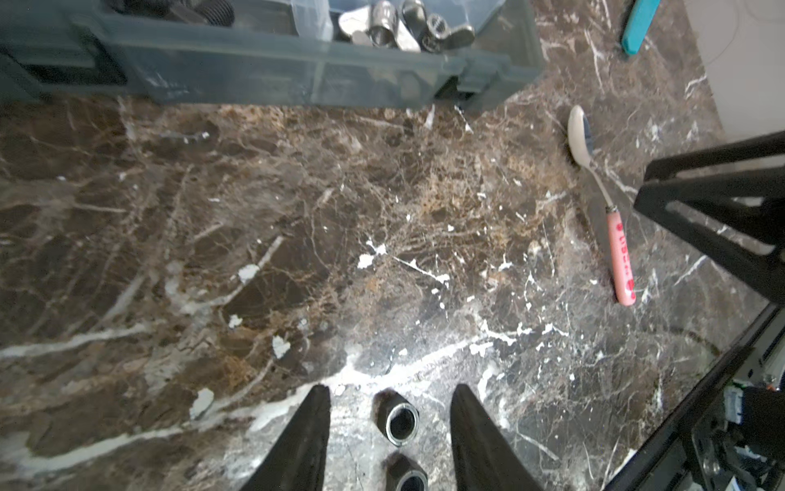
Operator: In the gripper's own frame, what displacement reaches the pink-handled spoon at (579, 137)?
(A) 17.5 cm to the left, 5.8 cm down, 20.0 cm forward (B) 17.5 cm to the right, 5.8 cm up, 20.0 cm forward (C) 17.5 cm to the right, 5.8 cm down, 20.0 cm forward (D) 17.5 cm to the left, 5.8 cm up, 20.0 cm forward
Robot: B
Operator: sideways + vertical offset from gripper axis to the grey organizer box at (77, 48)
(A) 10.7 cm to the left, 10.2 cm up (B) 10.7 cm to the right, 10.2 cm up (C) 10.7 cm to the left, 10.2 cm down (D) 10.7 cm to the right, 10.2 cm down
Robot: A
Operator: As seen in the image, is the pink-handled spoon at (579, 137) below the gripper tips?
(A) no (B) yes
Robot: A
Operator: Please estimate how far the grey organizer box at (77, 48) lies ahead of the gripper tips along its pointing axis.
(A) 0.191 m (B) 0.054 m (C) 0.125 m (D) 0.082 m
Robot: B
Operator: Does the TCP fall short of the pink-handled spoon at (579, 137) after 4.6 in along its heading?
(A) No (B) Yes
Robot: B
